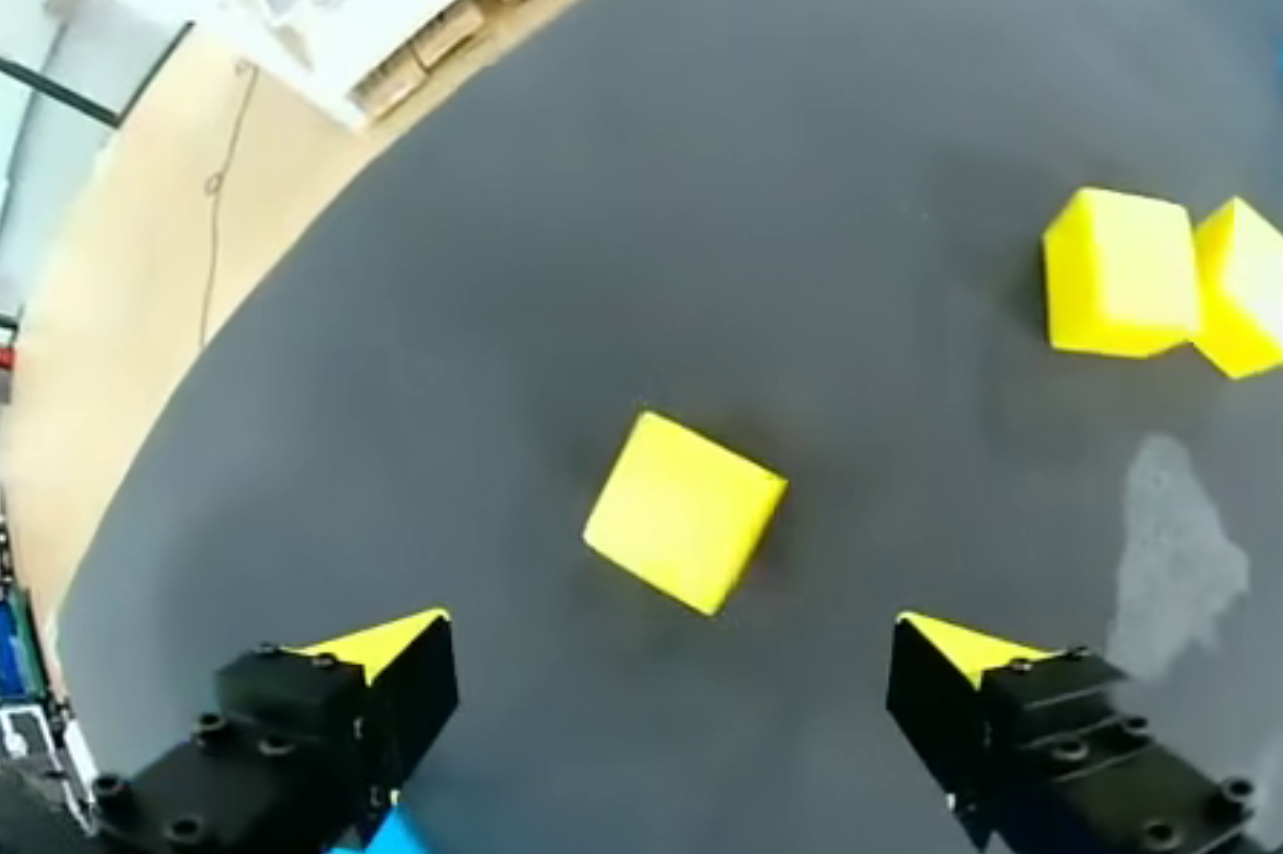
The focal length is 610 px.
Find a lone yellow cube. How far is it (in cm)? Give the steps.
Pixel: (686, 513)
Edge pixels: (608, 476), (754, 551)
Apparent size = sqrt((754 - 608)^2 + (551 - 476)^2) = 164 px
True size: about 3.2 cm
Depth = focal length * true size / apparent size = 610 * 3.2 / 164 = 11.9 cm
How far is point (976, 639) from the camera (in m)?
0.084
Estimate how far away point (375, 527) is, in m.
0.168
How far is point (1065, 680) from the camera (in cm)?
6.2
